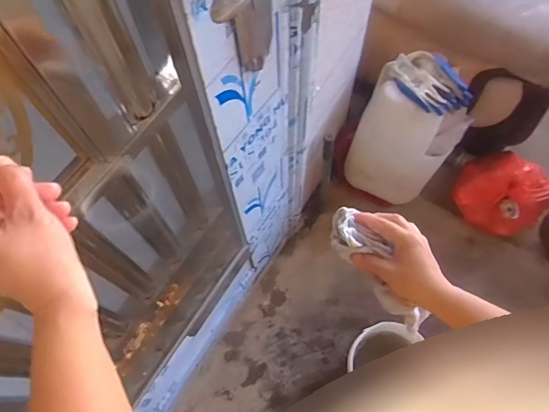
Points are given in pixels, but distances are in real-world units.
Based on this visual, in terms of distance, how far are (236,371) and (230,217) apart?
0.601 metres

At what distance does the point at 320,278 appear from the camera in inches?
55.07

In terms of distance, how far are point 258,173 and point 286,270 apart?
59.5 cm

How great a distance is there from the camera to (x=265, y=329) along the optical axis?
1326 millimetres

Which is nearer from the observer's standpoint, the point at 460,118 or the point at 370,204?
the point at 460,118

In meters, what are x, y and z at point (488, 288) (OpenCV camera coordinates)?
(0.700, 0.271, 1.424)

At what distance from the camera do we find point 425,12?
4.507ft

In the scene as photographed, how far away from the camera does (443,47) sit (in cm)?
142.9

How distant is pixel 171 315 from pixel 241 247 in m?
0.215

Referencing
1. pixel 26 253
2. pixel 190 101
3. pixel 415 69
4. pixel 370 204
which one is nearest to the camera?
pixel 26 253

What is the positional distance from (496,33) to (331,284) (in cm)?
86.9

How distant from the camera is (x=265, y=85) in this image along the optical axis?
68.0cm

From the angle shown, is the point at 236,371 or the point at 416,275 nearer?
the point at 416,275

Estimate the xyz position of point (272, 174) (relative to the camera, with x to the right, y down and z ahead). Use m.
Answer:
(-0.005, -0.067, 0.951)

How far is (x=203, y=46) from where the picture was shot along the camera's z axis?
1.571ft

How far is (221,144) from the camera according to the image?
2.128 ft

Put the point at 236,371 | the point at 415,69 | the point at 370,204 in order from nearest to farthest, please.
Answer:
the point at 415,69, the point at 236,371, the point at 370,204

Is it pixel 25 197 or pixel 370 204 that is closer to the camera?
pixel 25 197

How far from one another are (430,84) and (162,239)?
0.817 m

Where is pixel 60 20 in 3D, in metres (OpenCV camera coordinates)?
(-0.163, -0.141, 0.345)

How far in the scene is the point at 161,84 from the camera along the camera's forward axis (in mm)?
476

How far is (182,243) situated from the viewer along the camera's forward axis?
77.5cm

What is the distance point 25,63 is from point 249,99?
1.170 ft
